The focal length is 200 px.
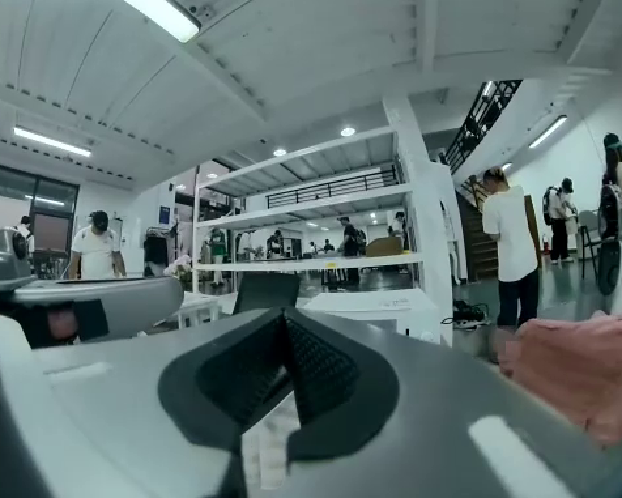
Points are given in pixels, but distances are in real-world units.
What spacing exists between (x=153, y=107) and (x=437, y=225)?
3223mm

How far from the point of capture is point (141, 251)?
142.85 inches

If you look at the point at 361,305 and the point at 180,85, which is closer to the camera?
the point at 361,305

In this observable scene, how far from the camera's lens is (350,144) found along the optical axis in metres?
1.28

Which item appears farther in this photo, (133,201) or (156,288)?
(133,201)

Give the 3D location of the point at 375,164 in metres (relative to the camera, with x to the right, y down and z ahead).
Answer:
(0.628, -0.782, 1.710)

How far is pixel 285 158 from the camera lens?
1417 mm

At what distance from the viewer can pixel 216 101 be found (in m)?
1.72

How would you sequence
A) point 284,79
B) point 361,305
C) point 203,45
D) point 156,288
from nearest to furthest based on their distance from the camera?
point 156,288 < point 361,305 < point 203,45 < point 284,79

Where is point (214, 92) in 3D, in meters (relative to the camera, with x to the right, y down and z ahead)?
(-1.049, -1.705, 1.575)

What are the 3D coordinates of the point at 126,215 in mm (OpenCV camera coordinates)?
(-4110, -584, 3262)

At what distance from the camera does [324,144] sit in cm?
129.4

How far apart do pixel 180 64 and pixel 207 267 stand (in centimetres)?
199.9

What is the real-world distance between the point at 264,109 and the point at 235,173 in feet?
3.69

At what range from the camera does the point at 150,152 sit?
230.7cm

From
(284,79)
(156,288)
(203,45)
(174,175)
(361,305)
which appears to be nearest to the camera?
(156,288)

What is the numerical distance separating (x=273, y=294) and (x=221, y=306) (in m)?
0.69

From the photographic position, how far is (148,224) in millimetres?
3773

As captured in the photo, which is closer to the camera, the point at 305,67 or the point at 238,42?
the point at 238,42

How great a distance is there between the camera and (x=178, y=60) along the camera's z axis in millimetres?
1039

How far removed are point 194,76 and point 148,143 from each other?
165.7cm

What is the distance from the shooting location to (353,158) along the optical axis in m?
1.56

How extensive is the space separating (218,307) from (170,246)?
3.50 meters
